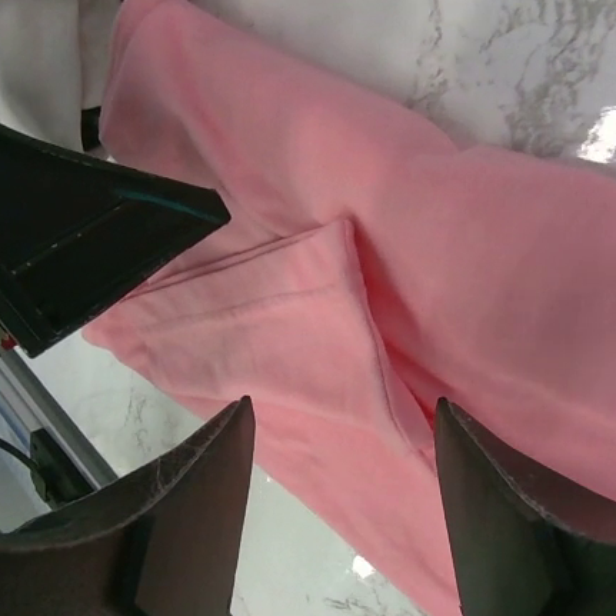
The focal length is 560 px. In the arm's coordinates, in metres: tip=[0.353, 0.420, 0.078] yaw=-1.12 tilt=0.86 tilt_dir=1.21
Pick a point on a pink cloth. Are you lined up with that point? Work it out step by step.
Pink cloth: at (396, 269)
Spot straight below the gripper: (430, 368)
Offset right in the image ~ -0.011 m
Offset up in the image ~ 0.032 m
Image right, in the arm's axes = (cos(yaw), sin(yaw)) = (cos(-1.12), sin(-1.12)) = (0.436, -0.900)
Image up, in the arm's axes = (-sin(yaw), cos(yaw)) = (0.900, 0.436)
Move = offset right * image right + offset up * image up = -0.011 * (0.436, -0.900) + 0.032 * (0.900, 0.436) = (0.024, 0.024) m
New position = tip + move = (0.353, 0.420) + (0.024, 0.024) = (0.377, 0.444) m
Distance to move = sqrt(0.024**2 + 0.024**2) = 0.034 m
Lined up (within 0.02 m)? 0.034 >= 0.02, so no
